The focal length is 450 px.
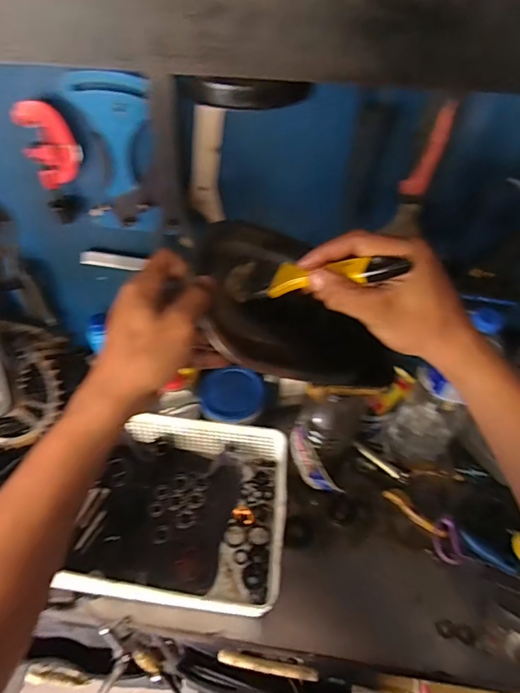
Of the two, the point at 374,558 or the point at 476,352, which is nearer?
the point at 476,352

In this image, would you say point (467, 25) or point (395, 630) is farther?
point (395, 630)

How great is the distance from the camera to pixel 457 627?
0.591 m

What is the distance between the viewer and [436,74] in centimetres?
26.4

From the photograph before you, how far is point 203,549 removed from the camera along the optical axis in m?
0.626

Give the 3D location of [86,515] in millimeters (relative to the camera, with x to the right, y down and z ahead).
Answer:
(-252, 245, 654)

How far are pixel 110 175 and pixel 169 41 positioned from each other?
32.9cm

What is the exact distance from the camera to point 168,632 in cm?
57.8

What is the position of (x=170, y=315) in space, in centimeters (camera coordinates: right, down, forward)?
(-6.5, -2.2, 32.8)

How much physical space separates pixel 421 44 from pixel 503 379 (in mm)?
223

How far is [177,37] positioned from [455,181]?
40.4cm

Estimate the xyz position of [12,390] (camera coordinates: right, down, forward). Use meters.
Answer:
(-0.270, 0.048, 0.489)

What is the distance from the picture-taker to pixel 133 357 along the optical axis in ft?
1.020

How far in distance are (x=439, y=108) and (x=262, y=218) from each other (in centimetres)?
23.2

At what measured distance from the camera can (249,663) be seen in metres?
0.639

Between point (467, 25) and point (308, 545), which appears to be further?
point (308, 545)

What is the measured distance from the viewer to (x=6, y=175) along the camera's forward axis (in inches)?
24.00

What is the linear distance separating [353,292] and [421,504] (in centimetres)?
50.2

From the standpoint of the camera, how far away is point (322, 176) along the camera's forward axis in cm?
54.3

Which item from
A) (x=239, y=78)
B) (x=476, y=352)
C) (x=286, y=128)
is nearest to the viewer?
(x=239, y=78)

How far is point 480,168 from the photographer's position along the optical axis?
0.524m

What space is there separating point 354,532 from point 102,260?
1.813 ft

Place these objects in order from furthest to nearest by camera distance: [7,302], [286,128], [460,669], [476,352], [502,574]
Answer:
1. [7,302]
2. [502,574]
3. [460,669]
4. [286,128]
5. [476,352]
